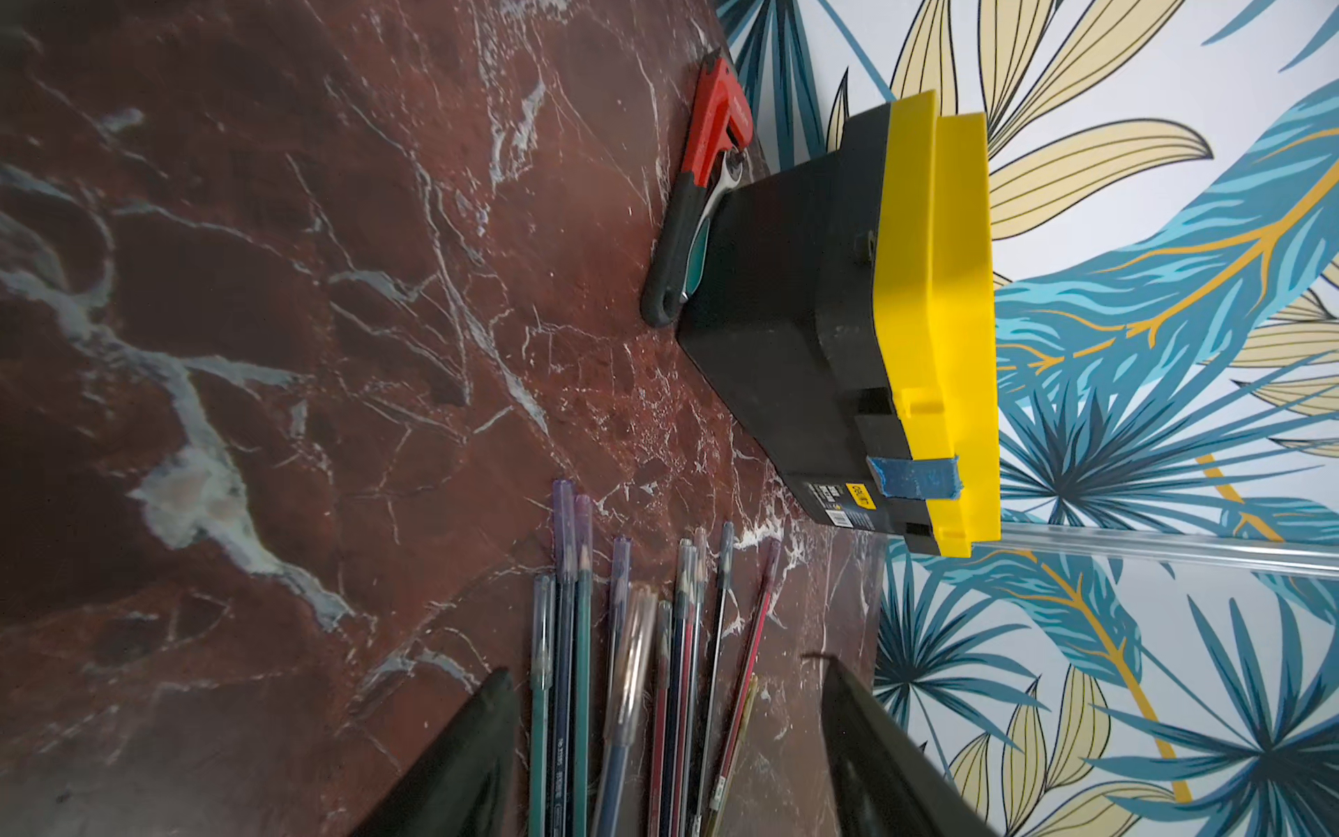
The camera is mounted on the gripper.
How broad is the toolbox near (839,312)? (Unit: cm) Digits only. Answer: 17.6
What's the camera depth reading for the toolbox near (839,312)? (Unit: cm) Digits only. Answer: 23.8
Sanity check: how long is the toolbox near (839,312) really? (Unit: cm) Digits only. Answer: 33.6
